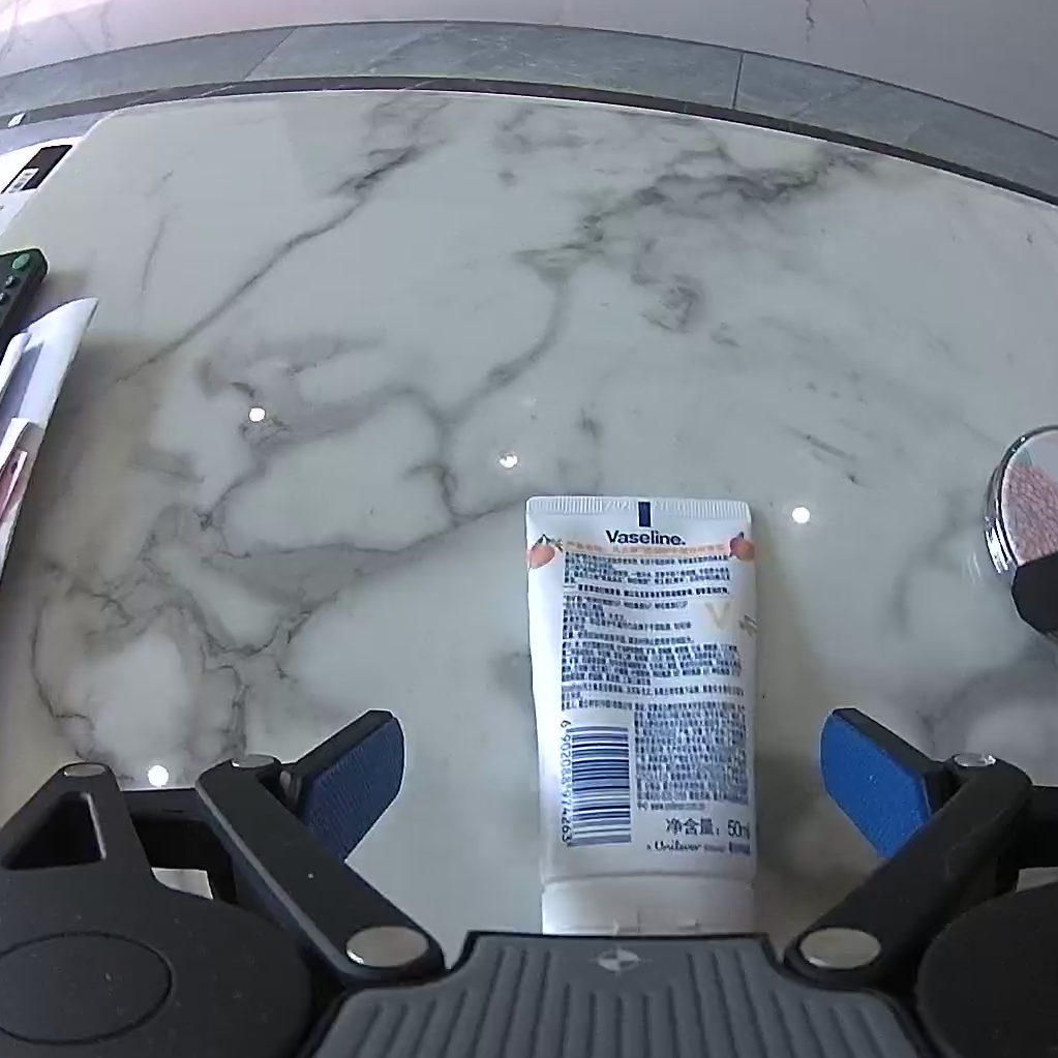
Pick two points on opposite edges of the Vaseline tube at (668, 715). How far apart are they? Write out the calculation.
Physical size ≈ 4.5 cm
Endpoints: (535, 717), (754, 714)
Apparent size = sqrt((754 - 535)^2 + (717 - 714)^2) = 219 px
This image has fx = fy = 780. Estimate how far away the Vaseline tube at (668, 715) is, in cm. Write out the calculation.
Depth = focal length * physical size / apparent size = 780 * 4.5 / 219 = 16.0 cm
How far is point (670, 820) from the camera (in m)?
0.138
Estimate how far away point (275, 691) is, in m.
0.168
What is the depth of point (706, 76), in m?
0.974
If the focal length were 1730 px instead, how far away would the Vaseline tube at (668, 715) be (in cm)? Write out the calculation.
Depth = focal length * physical size / apparent size = 1730 * 4.5 / 219 = 35.5 cm
